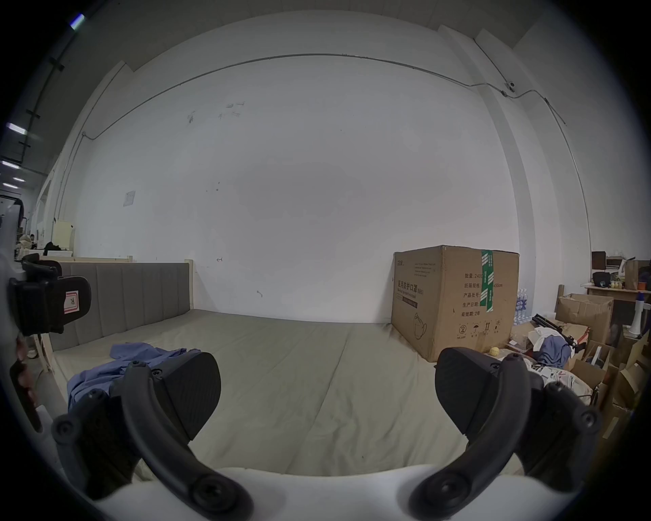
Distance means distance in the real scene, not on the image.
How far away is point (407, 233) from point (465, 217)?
1.856 feet

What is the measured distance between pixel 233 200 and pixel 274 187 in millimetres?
334

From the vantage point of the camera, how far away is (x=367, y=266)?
129.1 centimetres

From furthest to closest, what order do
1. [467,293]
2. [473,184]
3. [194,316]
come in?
[473,184]
[194,316]
[467,293]

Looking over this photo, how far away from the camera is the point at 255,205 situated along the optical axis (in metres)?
1.304

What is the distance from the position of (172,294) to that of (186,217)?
0.659m

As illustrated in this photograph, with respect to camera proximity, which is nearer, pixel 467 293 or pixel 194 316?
pixel 467 293

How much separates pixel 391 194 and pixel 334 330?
1006 mm

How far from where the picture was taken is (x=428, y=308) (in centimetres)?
75.9

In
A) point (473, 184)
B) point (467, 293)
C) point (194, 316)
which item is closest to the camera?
point (467, 293)

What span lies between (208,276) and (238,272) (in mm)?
272

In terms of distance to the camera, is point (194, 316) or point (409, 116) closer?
point (194, 316)

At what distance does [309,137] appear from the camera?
130.2 cm

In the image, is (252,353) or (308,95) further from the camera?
(308,95)

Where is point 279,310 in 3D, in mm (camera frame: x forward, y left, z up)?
(1290, 320, -345)

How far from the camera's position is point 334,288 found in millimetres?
1291

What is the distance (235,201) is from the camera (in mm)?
1306

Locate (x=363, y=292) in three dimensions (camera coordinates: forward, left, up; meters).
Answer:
(1.289, -0.264, -0.216)

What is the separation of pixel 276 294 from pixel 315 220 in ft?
1.898

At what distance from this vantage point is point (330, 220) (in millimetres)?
1297

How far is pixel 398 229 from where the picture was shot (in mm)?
1288

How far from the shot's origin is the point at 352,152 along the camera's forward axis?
129.6cm

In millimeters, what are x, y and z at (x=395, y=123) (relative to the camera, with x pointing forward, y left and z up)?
(1286, -590, 1153)
